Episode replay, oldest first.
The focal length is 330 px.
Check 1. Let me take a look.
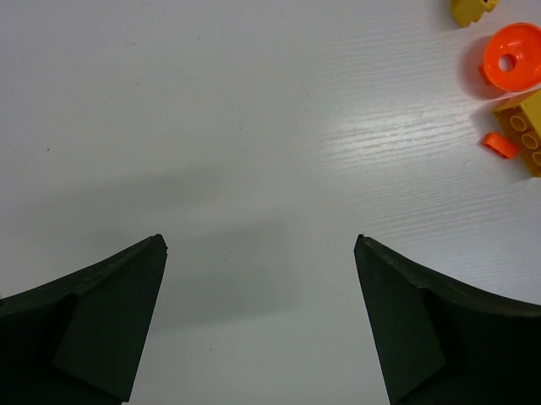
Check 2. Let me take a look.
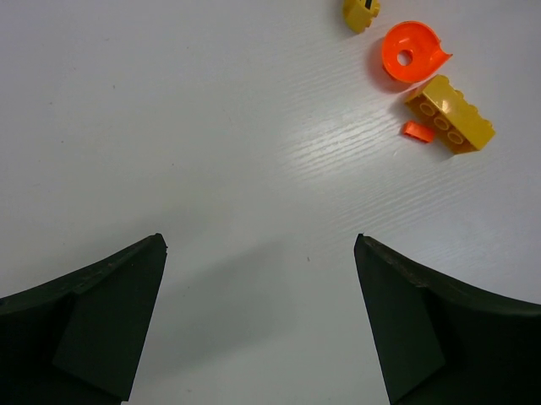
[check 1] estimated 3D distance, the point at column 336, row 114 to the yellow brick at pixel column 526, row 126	13.4 centimeters
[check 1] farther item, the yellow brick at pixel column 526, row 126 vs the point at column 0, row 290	the point at column 0, row 290
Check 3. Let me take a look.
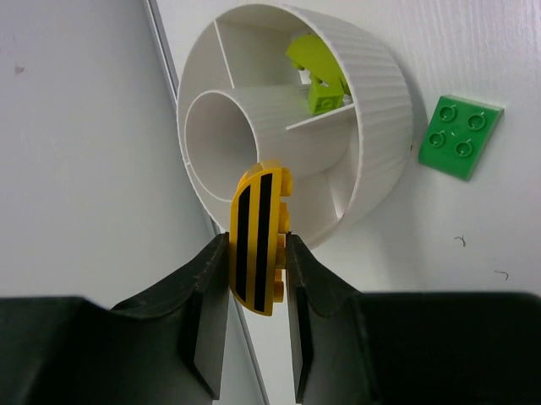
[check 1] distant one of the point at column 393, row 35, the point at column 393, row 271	the point at column 393, row 35
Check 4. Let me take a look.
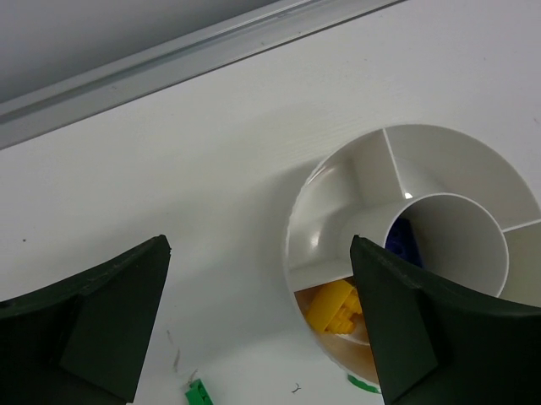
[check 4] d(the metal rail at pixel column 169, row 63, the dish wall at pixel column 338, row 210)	19.4 centimeters
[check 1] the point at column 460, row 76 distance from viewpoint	25.2 centimeters
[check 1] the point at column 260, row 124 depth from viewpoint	25.9 centimeters
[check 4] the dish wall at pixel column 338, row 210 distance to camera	25.8 centimeters
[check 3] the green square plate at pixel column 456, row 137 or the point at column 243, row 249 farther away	the green square plate at pixel column 456, row 137
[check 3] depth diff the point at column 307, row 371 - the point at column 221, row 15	-12.7 centimeters
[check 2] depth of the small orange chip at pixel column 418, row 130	26.7 centimeters
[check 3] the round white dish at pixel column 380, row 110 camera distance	16.3 centimeters
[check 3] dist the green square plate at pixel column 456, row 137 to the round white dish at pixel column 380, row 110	6.2 centimeters
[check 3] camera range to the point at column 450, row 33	19.5 centimeters
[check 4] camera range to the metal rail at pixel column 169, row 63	28.9 centimeters
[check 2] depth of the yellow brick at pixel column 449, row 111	24.5 centimeters
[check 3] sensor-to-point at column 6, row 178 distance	31.1 centimeters
